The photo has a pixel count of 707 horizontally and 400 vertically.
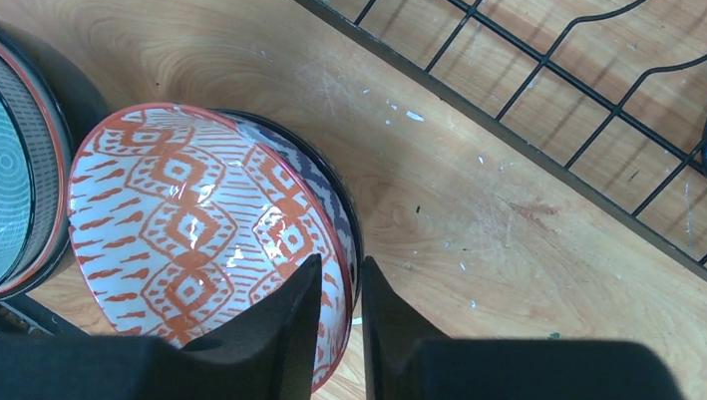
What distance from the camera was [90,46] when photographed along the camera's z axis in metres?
0.226

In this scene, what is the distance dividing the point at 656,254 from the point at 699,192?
34mm

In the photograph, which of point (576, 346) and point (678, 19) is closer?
point (576, 346)

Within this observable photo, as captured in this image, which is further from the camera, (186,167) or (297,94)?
(297,94)

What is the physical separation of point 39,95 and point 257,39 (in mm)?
96

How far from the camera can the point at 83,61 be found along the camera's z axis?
228mm

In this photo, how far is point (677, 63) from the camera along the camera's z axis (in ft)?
0.608

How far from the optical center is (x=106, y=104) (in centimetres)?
23.1

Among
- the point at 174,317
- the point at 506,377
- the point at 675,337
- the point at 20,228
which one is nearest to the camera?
the point at 506,377

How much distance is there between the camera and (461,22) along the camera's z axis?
195mm

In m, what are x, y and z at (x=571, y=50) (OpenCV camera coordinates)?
(0.098, -0.067, 0.191)

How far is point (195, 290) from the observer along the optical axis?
0.638ft

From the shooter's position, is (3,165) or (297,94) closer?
(3,165)

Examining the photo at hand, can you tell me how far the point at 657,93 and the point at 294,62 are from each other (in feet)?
0.548

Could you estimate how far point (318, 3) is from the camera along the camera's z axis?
0.667ft

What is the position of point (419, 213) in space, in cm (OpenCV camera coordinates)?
(3.3, 0.7, 21.6)

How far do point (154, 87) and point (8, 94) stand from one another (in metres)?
0.081

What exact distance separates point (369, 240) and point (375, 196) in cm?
2.4

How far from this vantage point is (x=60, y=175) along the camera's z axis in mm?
162

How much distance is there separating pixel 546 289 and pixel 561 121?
0.272 feet

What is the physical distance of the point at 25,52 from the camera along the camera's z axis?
0.538ft

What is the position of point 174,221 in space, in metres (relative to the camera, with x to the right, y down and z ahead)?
(-0.079, 0.010, 0.189)

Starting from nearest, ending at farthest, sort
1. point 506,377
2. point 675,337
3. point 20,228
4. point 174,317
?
point 506,377 < point 20,228 < point 174,317 < point 675,337
